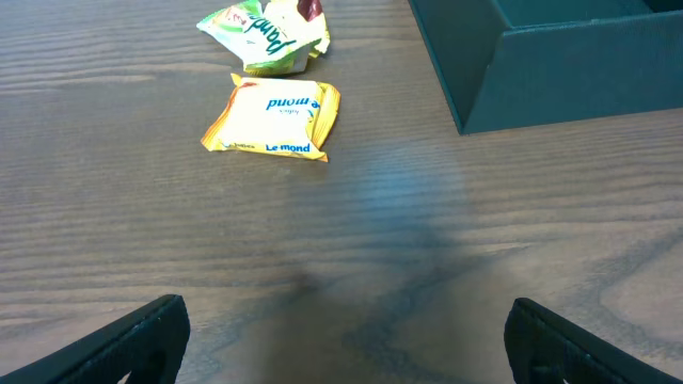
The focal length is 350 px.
Straight-line from the fingertips, is the yellow packet @ <275, 118> further than 0.09 m away?
(A) No
(B) Yes
(B) Yes

Down or up: in the picture, where is the yellow packet @ <275, 118> compared with the green packet @ <271, 44>?
(A) up
(B) down
(B) down

Should the gripper move to the right or to the left in order to line up with the green packet @ <271, 44>?
(A) left
(B) right
(A) left

Does a forward translation of 0.3 m leave the gripper's fingertips short of the point level with the green packet @ <271, 44>?
(A) No
(B) Yes
(A) No

